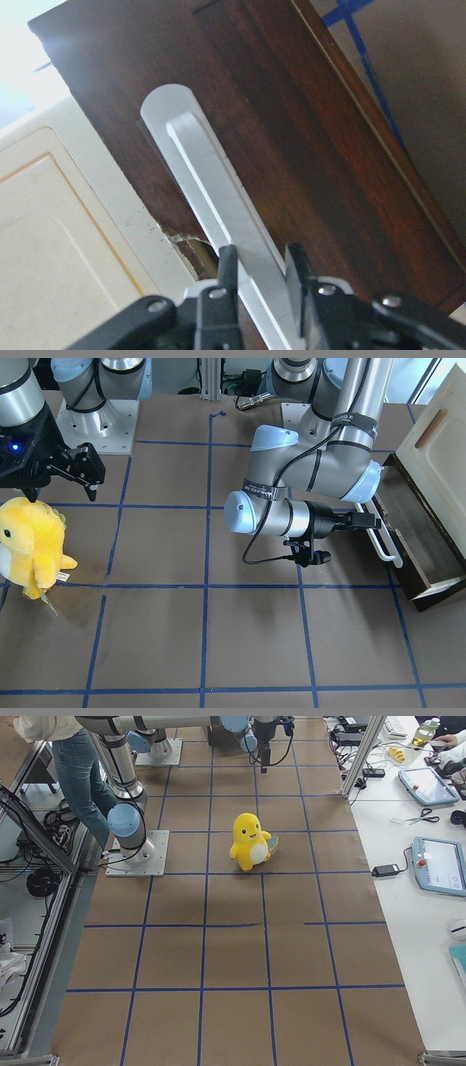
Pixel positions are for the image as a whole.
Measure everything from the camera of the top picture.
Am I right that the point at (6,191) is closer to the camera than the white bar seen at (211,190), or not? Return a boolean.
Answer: False
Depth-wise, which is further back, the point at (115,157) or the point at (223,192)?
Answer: The point at (115,157).
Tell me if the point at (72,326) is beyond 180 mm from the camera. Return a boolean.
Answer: True
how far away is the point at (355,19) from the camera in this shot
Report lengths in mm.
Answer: 254 mm.
